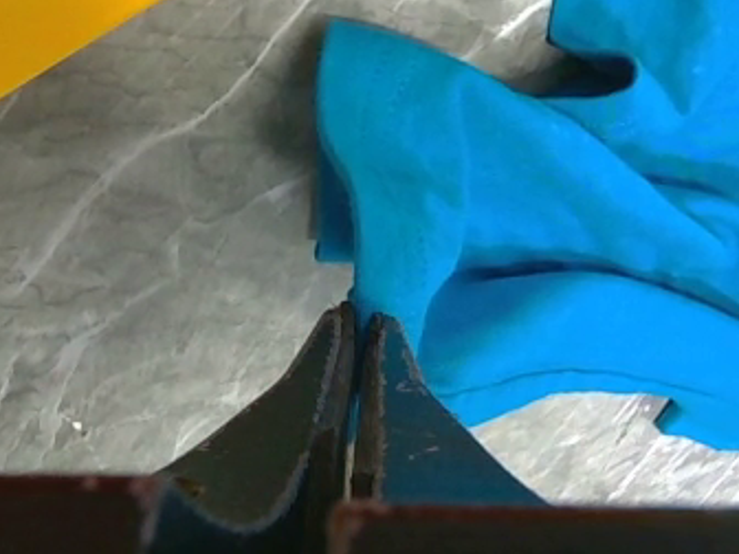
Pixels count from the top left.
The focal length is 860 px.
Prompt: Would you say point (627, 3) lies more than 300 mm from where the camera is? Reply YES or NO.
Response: NO.

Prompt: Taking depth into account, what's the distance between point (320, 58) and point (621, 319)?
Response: 154 mm.

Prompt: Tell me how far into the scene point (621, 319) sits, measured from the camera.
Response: 292 mm.

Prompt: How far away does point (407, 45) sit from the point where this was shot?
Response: 197 mm.

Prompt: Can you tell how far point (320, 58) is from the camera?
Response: 191 mm.

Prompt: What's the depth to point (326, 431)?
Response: 94 mm.

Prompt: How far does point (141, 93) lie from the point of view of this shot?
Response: 179 mm.

